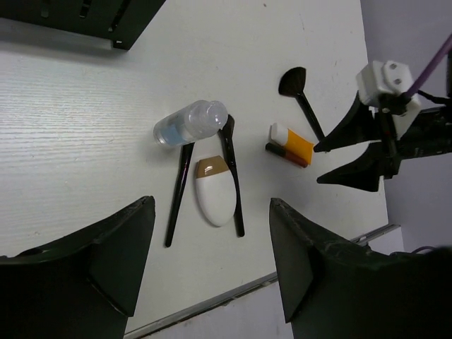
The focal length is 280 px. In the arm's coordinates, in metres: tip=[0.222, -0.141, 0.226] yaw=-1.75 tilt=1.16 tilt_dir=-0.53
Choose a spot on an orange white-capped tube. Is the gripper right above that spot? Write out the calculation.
Orange white-capped tube: pixel (284, 137)
Going straight down, the gripper lands at: (102, 208)
Offset right in the picture: about 0.288 m
Offset up in the picture: about 0.127 m
Picture right, in the arm's axes = (cos(yaw), sin(yaw)) = (cos(-1.75), sin(-1.75)) = (-0.178, -0.984)
Picture up, in the arm's axes = (-sin(yaw), cos(yaw)) = (0.984, -0.178)
Move = offset right * picture right + offset up * picture up = 0.288 * (-0.178, -0.984) + 0.127 * (0.984, -0.178) = (0.074, -0.306) m
Goal = tip + move = (0.222, -0.141) + (0.074, -0.306) = (0.296, -0.447) m
Length of the move = sqrt(0.074^2 + (-0.306)^2) = 0.315 m
Lined up (within 0.02 m)? 0.315 >= 0.02, so no
